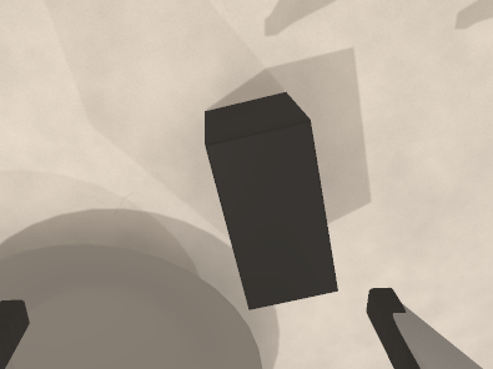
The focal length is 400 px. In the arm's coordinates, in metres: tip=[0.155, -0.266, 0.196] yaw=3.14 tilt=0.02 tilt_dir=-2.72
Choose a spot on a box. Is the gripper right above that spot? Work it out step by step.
Box: at (271, 198)
Where the gripper would land: (201, 134)
Gap right in the image: about 0.030 m
Gap up in the image: about -0.012 m
Image right, in the arm's axes = (cos(yaw), sin(yaw)) = (cos(3.14), sin(3.14)) = (-1.000, 0.002)
Image up, in the arm's axes = (-sin(yaw), cos(yaw)) = (-0.002, -1.000)
Move = gap right * image right + gap up * image up = 0.030 * (-1.000, 0.002) + (-0.012) * (-0.002, -1.000) = (-0.030, 0.012) m
New position = tip + move = (0.155, -0.266) + (-0.030, 0.012) = (0.125, -0.254) m
Length of the move = sqrt((-0.030)^2 + 0.012^2) = 0.032 m
Lined up (within 0.02 m)? 0.032 >= 0.02, so no
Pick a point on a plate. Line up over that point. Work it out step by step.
Plate: at (106, 350)
Where the gripper would land: (201, 134)
Gap right in the image: about -0.069 m
Gap up in the image: about -0.147 m
Image right, in the arm's axes = (cos(yaw), sin(yaw)) = (cos(3.14), sin(3.14)) = (-1.000, 0.002)
Image up, in the arm's axes = (-sin(yaw), cos(yaw)) = (-0.002, -1.000)
Move = gap right * image right + gap up * image up = -0.069 * (-1.000, 0.002) + (-0.147) * (-0.002, -1.000) = (0.069, 0.147) m
New position = tip + move = (0.155, -0.266) + (0.069, 0.147) = (0.224, -0.119) m
Length of the move = sqrt(0.069^2 + 0.147^2) = 0.162 m
Lined up already (within 0.02 m)? 0.162 >= 0.02, so no
